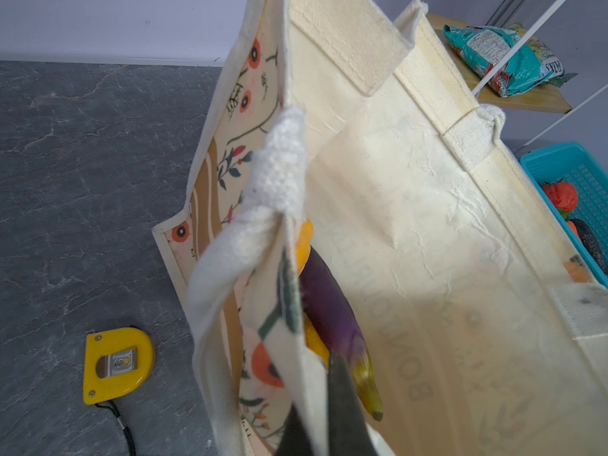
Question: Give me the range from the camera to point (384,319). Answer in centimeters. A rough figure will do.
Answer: 28cm.

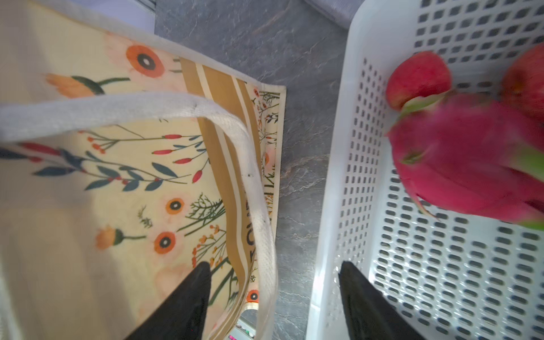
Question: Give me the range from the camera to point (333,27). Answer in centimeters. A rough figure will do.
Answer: 29cm.

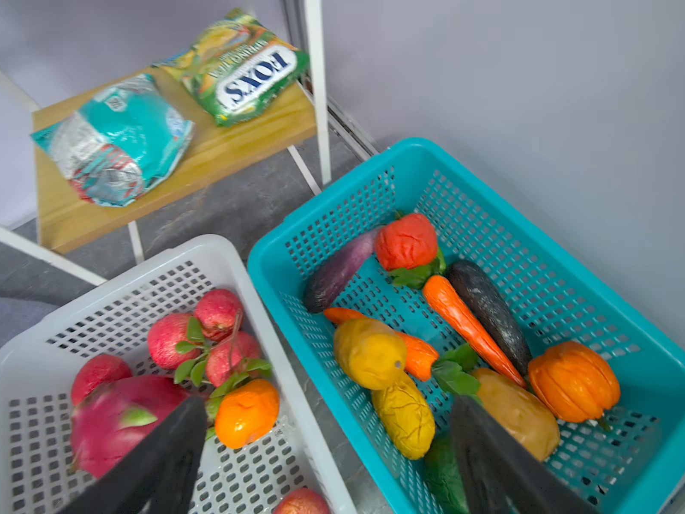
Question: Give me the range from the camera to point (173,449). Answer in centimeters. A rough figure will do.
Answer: 8cm.

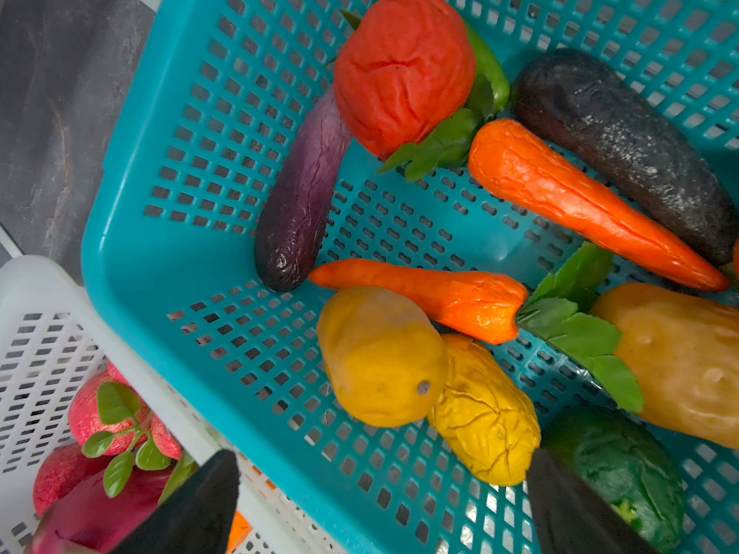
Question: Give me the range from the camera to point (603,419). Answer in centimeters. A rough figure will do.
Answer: 17cm.

